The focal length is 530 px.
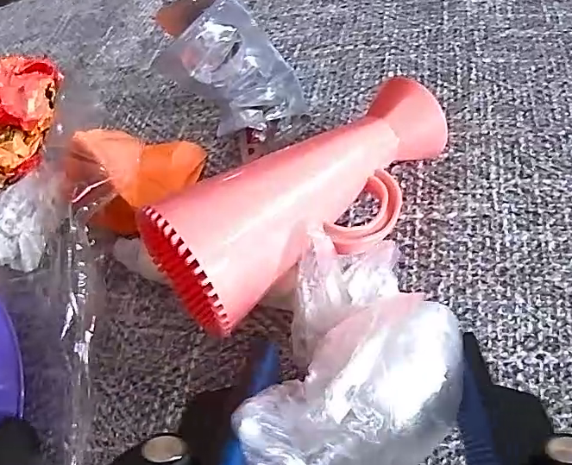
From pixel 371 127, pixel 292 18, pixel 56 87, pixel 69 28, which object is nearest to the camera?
pixel 371 127

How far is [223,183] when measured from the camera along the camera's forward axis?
0.124m

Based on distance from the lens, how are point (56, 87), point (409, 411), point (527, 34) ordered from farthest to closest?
1. point (527, 34)
2. point (56, 87)
3. point (409, 411)

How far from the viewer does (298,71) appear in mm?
214

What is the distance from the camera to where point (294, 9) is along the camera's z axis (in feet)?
0.807

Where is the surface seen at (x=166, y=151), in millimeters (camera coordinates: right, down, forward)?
(-43, -29, 185)

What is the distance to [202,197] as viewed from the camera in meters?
0.119

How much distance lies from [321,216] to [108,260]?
9.0cm

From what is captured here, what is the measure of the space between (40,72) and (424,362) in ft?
0.496

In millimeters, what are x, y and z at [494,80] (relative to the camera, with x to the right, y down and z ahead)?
(76, -56, 180)

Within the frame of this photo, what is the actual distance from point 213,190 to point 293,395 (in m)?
0.051

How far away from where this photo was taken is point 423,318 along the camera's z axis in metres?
0.101

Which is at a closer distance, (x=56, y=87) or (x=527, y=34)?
(x=56, y=87)

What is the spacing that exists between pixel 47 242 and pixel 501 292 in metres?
0.163

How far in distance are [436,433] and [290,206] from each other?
0.199ft

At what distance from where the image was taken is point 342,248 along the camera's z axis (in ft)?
0.430

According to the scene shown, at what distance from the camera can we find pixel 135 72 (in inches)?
9.95

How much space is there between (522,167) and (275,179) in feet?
0.268

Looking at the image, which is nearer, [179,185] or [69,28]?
[179,185]

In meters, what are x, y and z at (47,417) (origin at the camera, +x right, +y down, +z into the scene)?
(-0.078, 0.059, 0.153)

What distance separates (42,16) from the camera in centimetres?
35.4

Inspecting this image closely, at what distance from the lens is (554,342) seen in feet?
0.397

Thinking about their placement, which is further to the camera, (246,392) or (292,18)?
(292,18)
